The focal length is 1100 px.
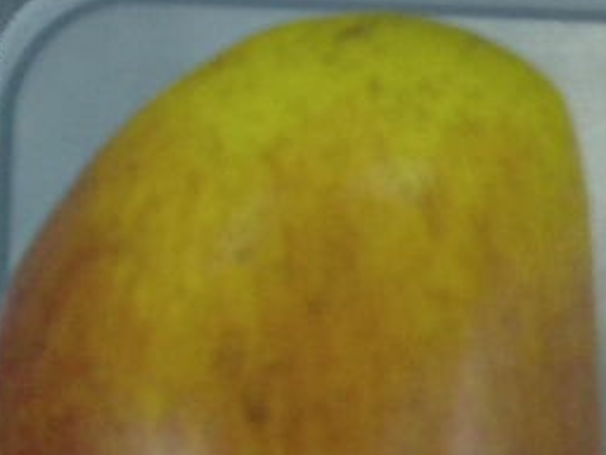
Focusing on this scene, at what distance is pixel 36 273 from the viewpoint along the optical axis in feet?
0.40

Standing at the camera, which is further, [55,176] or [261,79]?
[55,176]

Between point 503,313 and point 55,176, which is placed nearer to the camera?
point 503,313

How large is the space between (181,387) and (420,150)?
3.7 centimetres

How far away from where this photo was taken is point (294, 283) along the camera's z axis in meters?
0.11

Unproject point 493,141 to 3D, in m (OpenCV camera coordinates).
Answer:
(0.022, -0.010, 0.129)

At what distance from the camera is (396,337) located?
0.11 m

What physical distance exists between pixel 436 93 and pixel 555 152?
0.02 meters

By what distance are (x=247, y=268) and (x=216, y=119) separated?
1.9cm

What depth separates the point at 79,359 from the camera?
11.2cm

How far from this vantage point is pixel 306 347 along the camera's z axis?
0.360ft

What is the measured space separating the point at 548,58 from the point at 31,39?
0.08m

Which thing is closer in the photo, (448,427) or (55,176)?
(448,427)

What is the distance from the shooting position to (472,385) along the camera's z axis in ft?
0.38

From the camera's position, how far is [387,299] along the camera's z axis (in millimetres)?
113

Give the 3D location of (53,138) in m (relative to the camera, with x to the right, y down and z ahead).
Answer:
(-0.040, -0.014, 0.171)

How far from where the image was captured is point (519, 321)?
124 mm

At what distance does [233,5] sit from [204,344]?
78 mm

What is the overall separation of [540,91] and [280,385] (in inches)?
2.40

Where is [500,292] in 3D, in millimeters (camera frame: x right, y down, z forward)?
(21, 7, 122)

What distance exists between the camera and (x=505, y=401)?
0.12m
